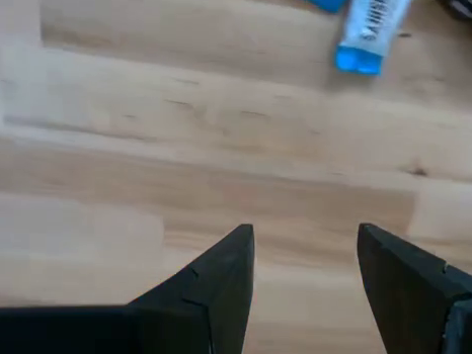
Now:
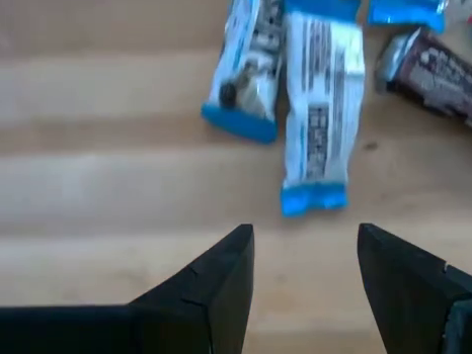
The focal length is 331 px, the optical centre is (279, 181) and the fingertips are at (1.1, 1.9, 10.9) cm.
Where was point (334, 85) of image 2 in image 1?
out of view
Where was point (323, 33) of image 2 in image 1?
out of view
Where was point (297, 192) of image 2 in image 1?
[348, 51]
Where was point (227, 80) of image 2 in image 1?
out of view
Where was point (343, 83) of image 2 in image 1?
out of view
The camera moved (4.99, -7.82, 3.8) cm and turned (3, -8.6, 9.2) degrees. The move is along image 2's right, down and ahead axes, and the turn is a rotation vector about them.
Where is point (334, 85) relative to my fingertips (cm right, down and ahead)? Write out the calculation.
In image 1: out of view, so can't triangulate
Depth: about 13.5 cm
Right of the camera = (x - centre x) * depth / focal length = (334 - 279) * 13.5 / 331 = 2.2 cm
Down from the camera = (y - centre y) * depth / focal length = (85 - 181) * 13.5 / 331 = -3.9 cm
Offset = (right, down, depth) - fingertips = (2.2, -3.9, 13.5) - (1.1, 1.9, 10.9) = (1.1, -5.8, 2.6) cm
Between the fingers? no
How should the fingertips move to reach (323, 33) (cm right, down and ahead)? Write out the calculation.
In image 1: out of view, so can't triangulate
Depth: about 13.1 cm
Right of the camera = (x - centre x) * depth / focal length = (323 - 279) * 13.1 / 331 = 1.7 cm
Down from the camera = (y - centre y) * depth / focal length = (33 - 181) * 13.1 / 331 = -5.9 cm
Offset = (right, down, depth) - fingertips = (1.7, -5.9, 13.1) - (1.1, 1.9, 10.9) = (0.6, -7.8, 2.2) cm
Between the fingers? no
